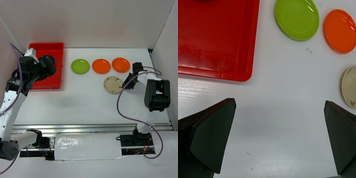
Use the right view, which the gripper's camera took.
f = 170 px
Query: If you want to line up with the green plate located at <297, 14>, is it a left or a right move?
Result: right
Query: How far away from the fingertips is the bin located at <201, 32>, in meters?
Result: 0.323 m
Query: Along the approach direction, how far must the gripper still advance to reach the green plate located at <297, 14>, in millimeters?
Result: 393 mm
